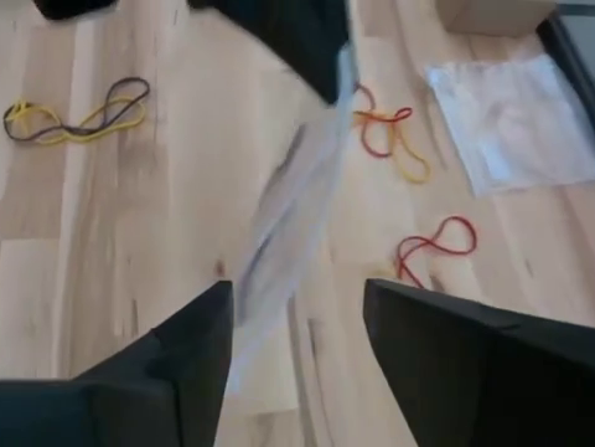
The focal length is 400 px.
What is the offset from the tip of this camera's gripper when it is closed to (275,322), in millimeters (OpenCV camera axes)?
(-18, 59, 210)

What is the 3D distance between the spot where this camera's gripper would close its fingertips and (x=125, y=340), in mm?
232

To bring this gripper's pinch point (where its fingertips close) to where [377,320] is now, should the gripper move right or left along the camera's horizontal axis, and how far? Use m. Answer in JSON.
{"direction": "right", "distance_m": 0.019}

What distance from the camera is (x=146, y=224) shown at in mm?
327

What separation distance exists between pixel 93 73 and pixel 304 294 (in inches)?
11.41

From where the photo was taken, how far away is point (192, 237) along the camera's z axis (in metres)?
0.331

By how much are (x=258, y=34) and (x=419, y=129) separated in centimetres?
30.3

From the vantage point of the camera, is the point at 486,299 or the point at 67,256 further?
the point at 486,299

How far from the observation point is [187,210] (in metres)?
0.340

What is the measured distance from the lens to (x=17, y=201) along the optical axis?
310 mm

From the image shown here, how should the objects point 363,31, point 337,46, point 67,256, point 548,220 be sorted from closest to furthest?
point 337,46 → point 67,256 → point 548,220 → point 363,31

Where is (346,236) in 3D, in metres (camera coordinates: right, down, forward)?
(0.042, 0.012, 0.363)

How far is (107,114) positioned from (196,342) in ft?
1.145

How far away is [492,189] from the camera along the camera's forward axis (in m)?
0.416

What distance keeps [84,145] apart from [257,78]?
0.593 feet

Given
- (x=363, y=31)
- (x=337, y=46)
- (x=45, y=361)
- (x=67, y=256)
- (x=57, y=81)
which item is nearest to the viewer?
(x=337, y=46)

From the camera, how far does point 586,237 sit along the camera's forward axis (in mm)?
418

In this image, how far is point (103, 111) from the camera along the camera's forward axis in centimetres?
35.8

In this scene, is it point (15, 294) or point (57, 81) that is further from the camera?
point (57, 81)

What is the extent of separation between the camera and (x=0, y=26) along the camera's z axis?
369mm

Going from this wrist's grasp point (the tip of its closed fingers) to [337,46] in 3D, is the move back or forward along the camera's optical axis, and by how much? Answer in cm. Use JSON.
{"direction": "forward", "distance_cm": 3.3}

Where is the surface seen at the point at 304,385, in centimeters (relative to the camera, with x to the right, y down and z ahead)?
(0.4, 12.4, 30.7)

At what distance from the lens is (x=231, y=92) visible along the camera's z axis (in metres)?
0.396

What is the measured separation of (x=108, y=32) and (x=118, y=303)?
0.915 ft

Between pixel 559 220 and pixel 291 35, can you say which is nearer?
pixel 291 35

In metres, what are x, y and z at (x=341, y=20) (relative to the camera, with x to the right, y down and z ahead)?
(0.015, -0.071, 0.142)

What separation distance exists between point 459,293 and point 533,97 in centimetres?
26.2
